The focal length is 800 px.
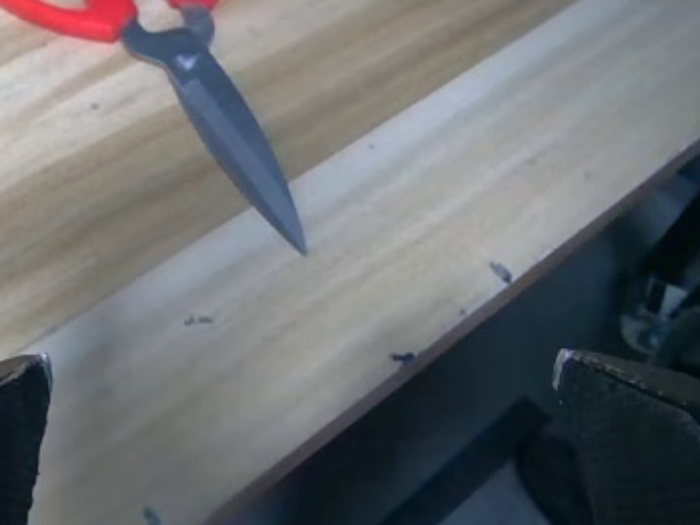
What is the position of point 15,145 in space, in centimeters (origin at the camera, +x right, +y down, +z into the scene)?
(-8.8, -3.1, 20.0)

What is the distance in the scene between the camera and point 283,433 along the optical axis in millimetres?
171

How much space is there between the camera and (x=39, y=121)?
0.675 feet

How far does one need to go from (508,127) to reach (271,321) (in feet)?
0.294

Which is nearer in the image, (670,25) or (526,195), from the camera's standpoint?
(526,195)

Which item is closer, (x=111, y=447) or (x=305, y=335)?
(x=111, y=447)

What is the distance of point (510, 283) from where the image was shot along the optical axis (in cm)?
20.2

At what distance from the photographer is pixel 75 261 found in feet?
0.609

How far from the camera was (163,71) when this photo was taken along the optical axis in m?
0.220

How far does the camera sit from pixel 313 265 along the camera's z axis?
19.5 centimetres

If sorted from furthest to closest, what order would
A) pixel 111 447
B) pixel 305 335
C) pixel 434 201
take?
1. pixel 434 201
2. pixel 305 335
3. pixel 111 447

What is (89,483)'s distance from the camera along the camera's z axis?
0.158m

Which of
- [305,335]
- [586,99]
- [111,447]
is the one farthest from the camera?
[586,99]

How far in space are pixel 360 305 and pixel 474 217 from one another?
0.134ft

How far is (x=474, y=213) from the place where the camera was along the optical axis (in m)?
0.211

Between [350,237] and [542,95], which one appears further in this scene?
[542,95]

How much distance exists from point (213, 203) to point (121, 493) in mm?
77

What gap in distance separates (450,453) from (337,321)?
2.498ft

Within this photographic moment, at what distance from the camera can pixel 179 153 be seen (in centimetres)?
20.7

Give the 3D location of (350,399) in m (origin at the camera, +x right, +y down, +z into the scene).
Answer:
(0.000, 0.031, 0.178)

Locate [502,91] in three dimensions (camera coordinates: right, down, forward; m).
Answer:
(0.042, -0.048, 0.234)

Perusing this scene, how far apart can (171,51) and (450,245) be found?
0.307ft
